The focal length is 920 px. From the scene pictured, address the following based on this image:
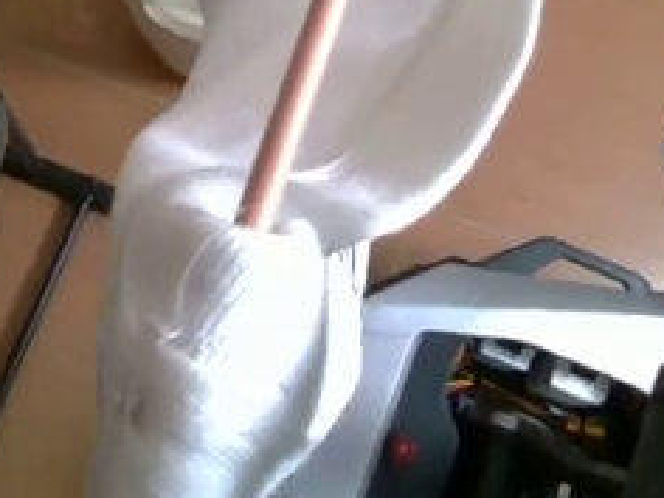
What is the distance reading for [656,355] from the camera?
3.734 feet

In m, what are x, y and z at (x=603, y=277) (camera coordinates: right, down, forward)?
(0.343, 0.032, 1.189)

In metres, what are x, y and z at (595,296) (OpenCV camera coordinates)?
(0.317, 0.055, 1.138)

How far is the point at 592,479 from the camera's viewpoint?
1073 mm

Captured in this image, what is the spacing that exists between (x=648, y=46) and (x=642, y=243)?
0.321m

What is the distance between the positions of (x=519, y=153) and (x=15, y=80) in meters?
0.760

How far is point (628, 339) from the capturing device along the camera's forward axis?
3.712 ft

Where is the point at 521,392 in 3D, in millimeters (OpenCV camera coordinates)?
(240, 179, 1203)

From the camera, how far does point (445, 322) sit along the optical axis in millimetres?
1100

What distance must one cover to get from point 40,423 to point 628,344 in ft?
2.533

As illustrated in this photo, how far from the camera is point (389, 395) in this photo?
1.103 m

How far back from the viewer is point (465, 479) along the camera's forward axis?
3.611ft

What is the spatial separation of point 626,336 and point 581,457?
0.504 ft

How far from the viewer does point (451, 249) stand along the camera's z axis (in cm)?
137.0

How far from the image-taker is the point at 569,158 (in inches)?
55.72

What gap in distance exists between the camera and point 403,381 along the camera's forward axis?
3.633 feet
